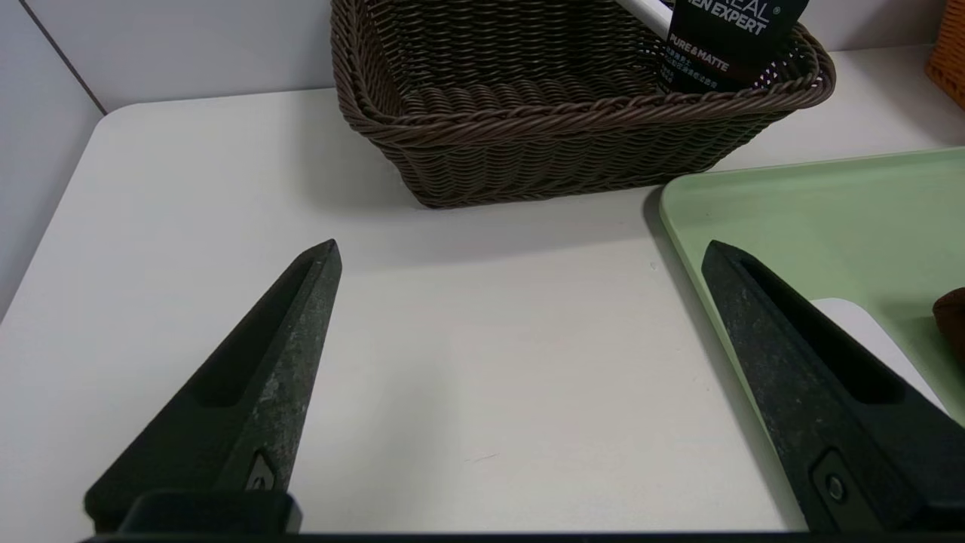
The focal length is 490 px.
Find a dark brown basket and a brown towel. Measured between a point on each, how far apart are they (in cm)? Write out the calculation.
Dark brown basket: pixel (497, 95), depth: about 41.1 cm
Brown towel: pixel (950, 306), depth: about 27.7 cm
Difference across the image: about 30.5 cm
Depth difference = 41.1 - 27.7 = 13.4 cm
Total distance = sqrt(difference across the image^2 + depth difference^2) = sqrt(30.5^2 + 13.4^2) = 33.3 cm
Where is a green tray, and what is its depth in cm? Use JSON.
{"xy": [849, 223], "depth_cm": 34.1}
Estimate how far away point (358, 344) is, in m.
0.286
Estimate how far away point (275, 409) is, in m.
0.080
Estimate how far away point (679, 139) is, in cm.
30.4
